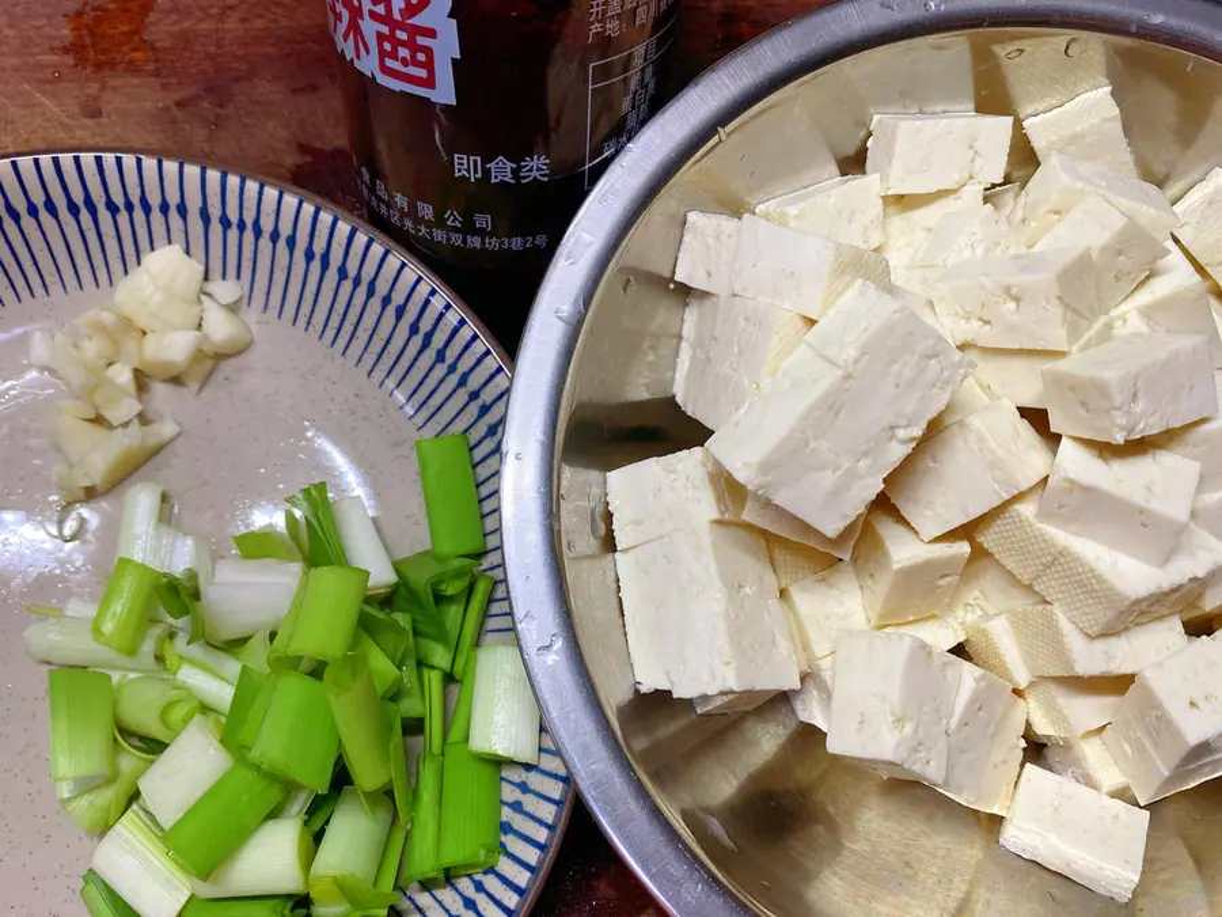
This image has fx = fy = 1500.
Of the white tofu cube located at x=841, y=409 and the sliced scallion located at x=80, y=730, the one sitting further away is the sliced scallion.
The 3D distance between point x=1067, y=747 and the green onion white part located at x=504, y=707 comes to 13cm.
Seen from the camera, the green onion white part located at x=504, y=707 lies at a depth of 34cm.
